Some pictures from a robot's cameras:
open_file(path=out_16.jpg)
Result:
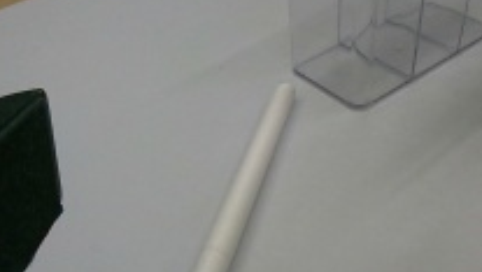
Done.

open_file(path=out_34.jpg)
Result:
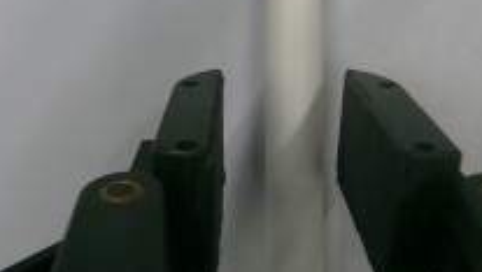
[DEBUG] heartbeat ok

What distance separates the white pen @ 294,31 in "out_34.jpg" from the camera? ~4.0 inches
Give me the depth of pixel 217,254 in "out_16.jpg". ~8.0 inches
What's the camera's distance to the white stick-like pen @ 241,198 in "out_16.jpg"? ~8.9 inches
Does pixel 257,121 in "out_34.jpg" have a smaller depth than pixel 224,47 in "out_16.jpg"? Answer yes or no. Yes
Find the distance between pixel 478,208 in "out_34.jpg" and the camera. ~2.7 inches
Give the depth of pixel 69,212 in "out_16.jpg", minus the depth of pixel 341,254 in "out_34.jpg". 5.0 inches
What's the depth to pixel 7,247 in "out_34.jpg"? ~5.0 inches
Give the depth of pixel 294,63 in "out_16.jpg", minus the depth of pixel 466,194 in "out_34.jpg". 9.3 inches
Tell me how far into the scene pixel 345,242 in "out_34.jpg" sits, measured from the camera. ~4.7 inches
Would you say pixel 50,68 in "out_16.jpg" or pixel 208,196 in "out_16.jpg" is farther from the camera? Pixel 50,68 in "out_16.jpg"
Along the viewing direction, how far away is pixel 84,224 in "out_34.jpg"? ~2.5 inches
